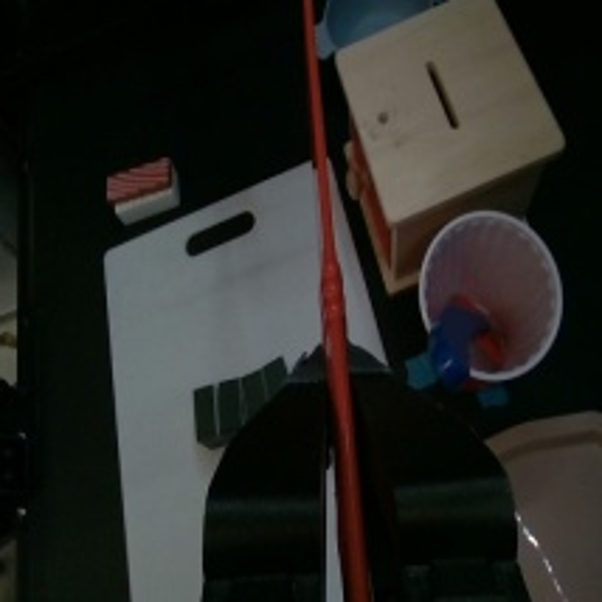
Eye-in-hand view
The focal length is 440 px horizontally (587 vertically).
The distance between the lens and the point at (313, 215) is 49 cm.
The real-world distance between the point at (237, 383) and the point at (313, 215) is approximately 17 cm.
The 3D distance between the point at (181, 237) and the point at (285, 423) comes to 45 cm.
As far as I can tell, the point at (181, 237) is 52 cm from the camera.
The distance between the lens and the point at (119, 516) is 43 cm.
From the point at (234, 400) to the point at (119, 516) it is 15 cm.
When the point at (285, 423) and the point at (237, 383) are compared by camera distance, the farther is the point at (237, 383).
Measured from the camera, the point at (234, 400) is 41 cm away.
